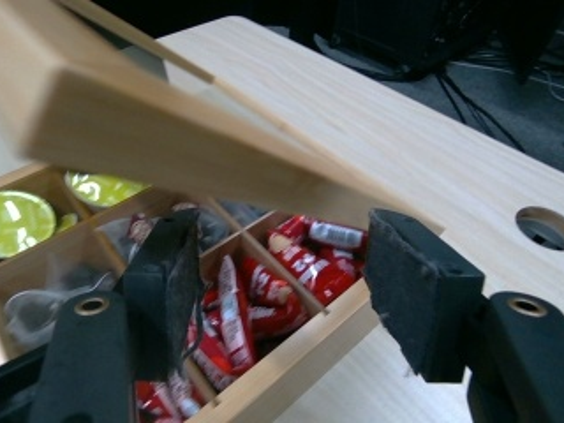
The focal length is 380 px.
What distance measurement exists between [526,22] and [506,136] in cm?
50.2

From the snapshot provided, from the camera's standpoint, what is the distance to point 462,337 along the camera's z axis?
0.07 metres

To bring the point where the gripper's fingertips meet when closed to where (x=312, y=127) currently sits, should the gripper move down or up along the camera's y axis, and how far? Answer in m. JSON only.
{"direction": "up", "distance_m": 0.100}

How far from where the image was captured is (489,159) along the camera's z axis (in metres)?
0.41

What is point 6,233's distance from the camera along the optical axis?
0.766 feet

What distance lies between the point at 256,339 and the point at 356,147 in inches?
10.46

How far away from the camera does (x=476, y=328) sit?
2.74 inches

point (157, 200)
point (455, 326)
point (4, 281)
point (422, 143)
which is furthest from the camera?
point (422, 143)

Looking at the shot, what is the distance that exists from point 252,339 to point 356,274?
86 millimetres

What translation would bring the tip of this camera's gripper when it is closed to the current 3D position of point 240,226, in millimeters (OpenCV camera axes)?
(-25, 3, 123)

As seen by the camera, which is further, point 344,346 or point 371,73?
point 371,73

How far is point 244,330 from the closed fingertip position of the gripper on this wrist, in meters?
0.10

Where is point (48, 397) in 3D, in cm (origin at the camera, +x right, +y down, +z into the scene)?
(-2.8, 2.3, 4.4)

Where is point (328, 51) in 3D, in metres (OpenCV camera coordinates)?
(0.218, -0.756, 1.836)

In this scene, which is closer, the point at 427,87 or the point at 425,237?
the point at 425,237

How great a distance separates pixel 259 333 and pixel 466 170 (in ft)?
0.97

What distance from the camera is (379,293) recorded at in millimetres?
91

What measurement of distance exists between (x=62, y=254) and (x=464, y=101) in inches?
69.72

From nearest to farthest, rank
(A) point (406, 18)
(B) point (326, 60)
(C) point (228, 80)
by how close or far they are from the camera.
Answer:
(C) point (228, 80) → (B) point (326, 60) → (A) point (406, 18)

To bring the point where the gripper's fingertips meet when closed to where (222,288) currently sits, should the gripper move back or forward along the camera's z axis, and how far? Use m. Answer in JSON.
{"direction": "forward", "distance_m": 0.098}

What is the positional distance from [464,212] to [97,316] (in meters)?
0.35

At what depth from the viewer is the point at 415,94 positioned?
66.67 inches

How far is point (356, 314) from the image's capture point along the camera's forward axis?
0.21 metres

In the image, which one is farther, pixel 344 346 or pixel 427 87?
pixel 427 87

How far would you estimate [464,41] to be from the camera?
1.81 metres

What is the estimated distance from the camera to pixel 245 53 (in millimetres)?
550

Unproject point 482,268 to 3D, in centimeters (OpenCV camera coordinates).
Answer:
(15.8, 4.6, 31.8)
